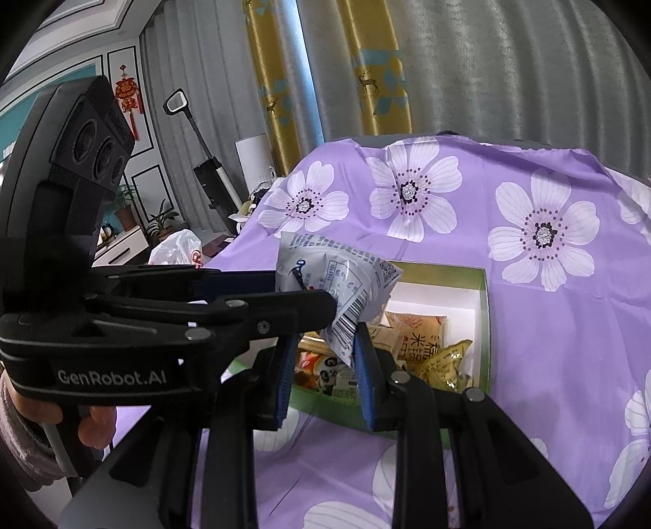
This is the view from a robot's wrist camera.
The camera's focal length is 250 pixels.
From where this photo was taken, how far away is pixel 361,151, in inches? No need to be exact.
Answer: It's about 19 inches away.
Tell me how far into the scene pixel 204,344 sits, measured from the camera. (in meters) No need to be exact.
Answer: I'd say 0.05 meters.
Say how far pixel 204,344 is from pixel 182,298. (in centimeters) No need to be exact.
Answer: That's roughly 9 centimeters.
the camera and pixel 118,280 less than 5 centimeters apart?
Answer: nope
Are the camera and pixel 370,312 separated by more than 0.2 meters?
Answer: nope
